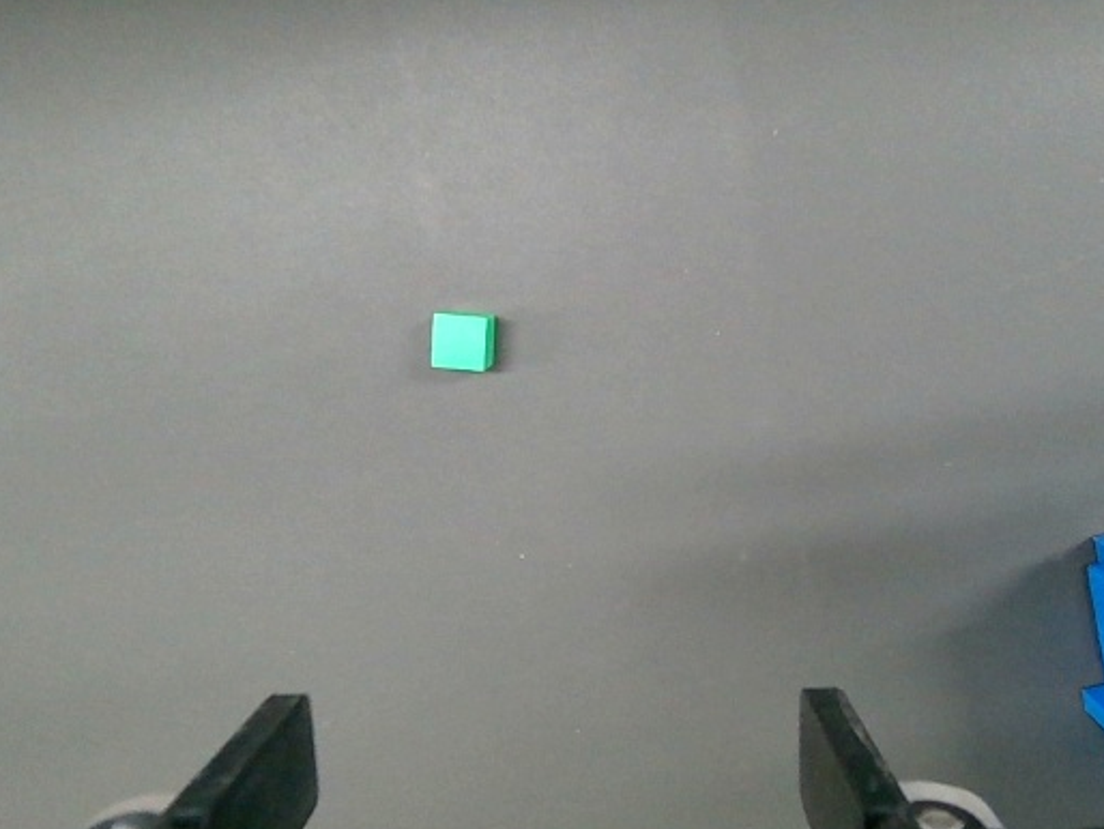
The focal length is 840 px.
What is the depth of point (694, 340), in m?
0.570
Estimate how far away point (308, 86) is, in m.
0.547
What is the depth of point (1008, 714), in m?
0.613
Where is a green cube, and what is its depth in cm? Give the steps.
Location: (465, 338)
Opposite edges: (433, 340), (496, 343)
Apparent span = sqrt((496 - 433)^2 + (343 - 340)^2) = 63 px
Actual span ≈ 4.1 cm
Distance from the camera = focal length * actual span / apparent span = 840 * 4.1 / 63 = 54.7 cm
